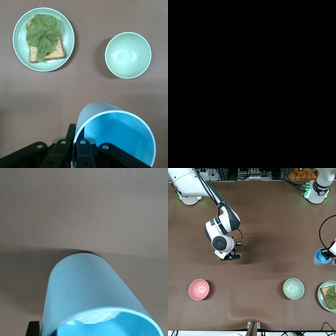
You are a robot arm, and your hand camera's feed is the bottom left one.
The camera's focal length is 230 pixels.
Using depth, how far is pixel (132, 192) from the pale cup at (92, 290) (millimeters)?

approx. 84 millimetres

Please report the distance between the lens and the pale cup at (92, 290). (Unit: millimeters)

approx. 145 millimetres

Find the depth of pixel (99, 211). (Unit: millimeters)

approx. 187 millimetres

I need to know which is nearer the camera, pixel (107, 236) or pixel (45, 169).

pixel (45, 169)

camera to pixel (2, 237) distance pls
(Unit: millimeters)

approx. 195 millimetres

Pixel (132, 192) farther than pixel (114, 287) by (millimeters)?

approx. 25 millimetres

